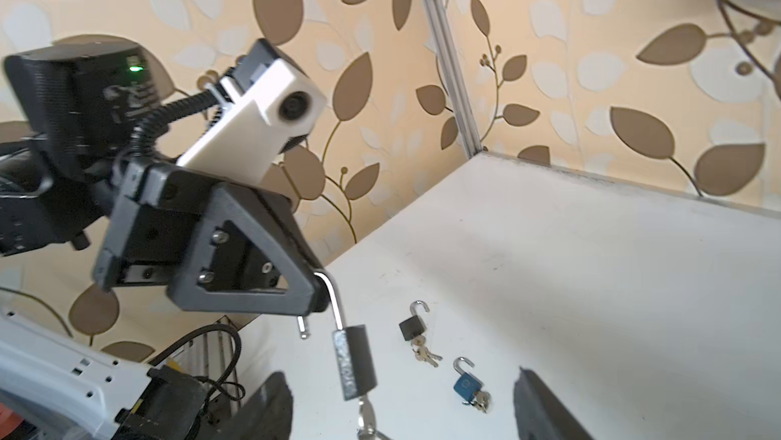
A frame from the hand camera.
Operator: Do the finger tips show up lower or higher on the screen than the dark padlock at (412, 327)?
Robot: In the 2D image, the finger tips appear lower than the dark padlock at (412, 327).
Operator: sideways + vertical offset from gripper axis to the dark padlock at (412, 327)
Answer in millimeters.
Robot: Go 19mm to the right and 306mm down.
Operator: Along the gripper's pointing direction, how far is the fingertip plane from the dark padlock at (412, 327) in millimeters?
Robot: 310mm along the approach axis.
